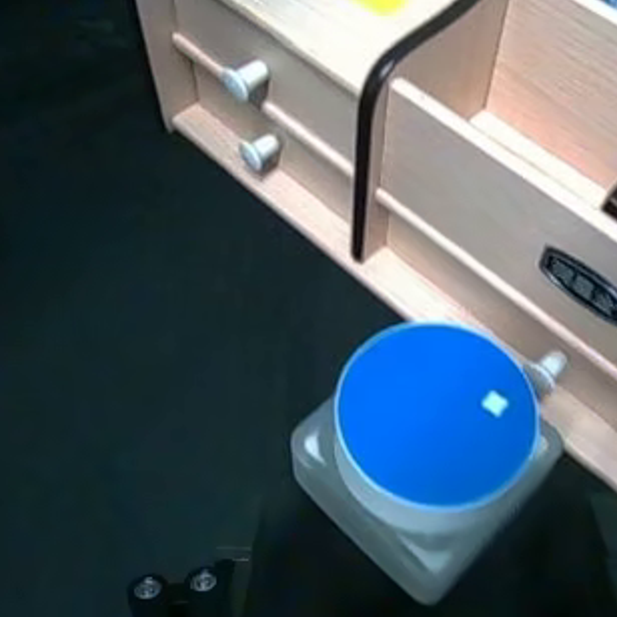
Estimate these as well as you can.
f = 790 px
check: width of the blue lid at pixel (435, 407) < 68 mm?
yes
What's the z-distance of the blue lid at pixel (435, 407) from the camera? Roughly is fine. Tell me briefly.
The blue lid at pixel (435, 407) sits about 207 mm away.
